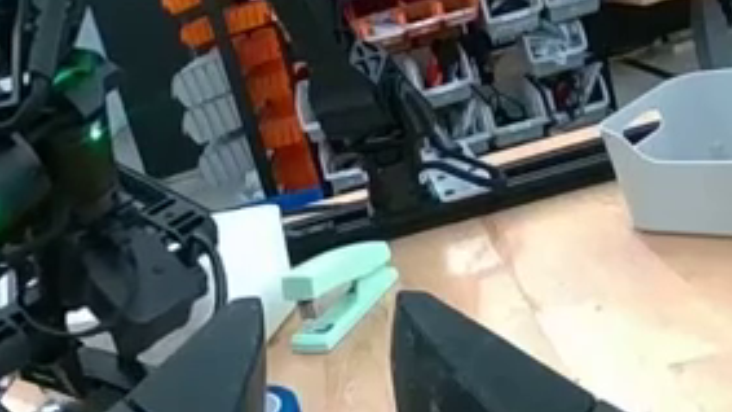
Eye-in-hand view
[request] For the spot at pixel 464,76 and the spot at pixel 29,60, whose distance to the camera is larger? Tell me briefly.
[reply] The spot at pixel 464,76 is further.
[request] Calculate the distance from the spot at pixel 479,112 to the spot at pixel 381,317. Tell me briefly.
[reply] It's about 1.833 m.
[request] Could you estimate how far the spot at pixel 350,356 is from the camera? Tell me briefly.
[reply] Depth: 0.575 m.
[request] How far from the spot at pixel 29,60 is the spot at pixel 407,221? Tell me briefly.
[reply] About 0.436 m, straight-line.
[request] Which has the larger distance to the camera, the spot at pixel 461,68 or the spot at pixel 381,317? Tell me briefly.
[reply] The spot at pixel 461,68 is deeper.
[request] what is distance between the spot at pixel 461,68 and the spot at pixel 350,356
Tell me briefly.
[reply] Somewhere around 1.910 m.
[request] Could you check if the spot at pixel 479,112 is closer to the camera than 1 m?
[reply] no
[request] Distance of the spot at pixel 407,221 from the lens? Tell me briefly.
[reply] Depth: 0.769 m.
